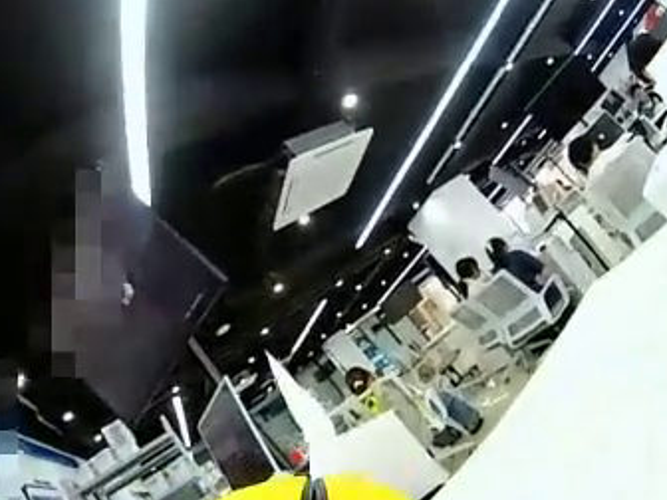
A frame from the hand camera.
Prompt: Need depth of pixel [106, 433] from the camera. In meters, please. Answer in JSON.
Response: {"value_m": 4.03}

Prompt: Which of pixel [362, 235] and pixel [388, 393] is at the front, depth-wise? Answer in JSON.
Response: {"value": "pixel [388, 393]"}

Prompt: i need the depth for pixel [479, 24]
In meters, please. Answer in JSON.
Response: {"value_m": 3.63}

